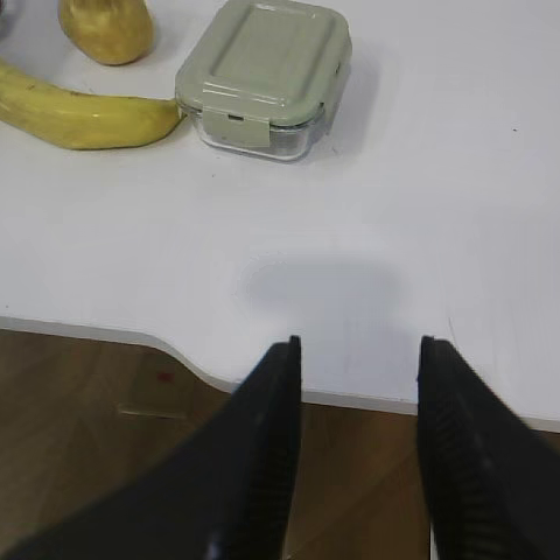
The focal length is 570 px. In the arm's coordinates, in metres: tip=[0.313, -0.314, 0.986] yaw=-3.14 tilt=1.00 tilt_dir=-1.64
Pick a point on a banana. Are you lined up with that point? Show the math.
Banana: at (70, 119)
Going straight down, the gripper lands at: (307, 527)
Offset right in the picture ~ -0.172 m
Offset up in the picture ~ 0.252 m
Picture right, in the arm's axes = (cos(yaw), sin(yaw)) = (cos(-3.14), sin(-3.14)) = (-1.000, -0.002)
Picture up, in the arm's axes = (-sin(yaw), cos(yaw)) = (0.002, -1.000)
Move = offset right * picture right + offset up * picture up = -0.172 * (-1.000, -0.002) + 0.252 * (0.002, -1.000) = (0.173, -0.252) m
Goal = tip + move = (0.313, -0.314) + (0.173, -0.252) = (0.486, -0.566) m
Distance to move = sqrt(0.173**2 + (-0.252)**2) = 0.306 m
Lined up (within 0.02 m)? 0.306 >= 0.02, so no
